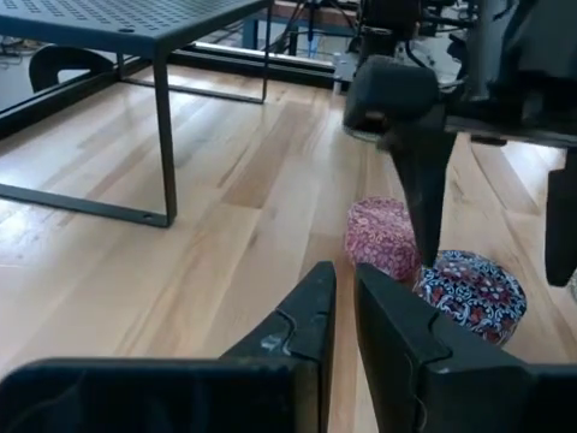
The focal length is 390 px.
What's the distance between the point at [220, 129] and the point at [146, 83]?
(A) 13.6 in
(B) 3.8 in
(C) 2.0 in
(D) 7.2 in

D

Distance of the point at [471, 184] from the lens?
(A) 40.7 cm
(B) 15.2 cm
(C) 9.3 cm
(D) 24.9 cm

A

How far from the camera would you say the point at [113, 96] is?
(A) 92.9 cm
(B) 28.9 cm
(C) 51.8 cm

C

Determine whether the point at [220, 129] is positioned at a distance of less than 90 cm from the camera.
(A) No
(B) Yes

B

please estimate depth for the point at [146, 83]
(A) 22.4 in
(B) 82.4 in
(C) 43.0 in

A

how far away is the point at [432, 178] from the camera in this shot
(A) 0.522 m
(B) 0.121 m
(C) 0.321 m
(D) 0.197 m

D

